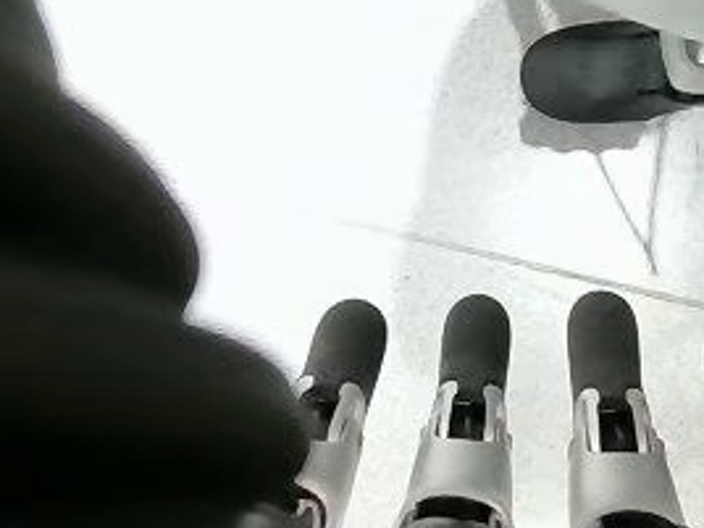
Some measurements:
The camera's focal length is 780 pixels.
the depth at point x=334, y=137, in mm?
about 605 millimetres

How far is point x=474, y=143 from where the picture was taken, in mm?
about 582 millimetres

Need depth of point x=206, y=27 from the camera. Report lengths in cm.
about 61.7 centimetres

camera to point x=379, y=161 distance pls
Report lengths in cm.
about 59.9 centimetres

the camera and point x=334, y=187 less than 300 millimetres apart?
no

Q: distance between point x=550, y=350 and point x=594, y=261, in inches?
about 2.9 inches

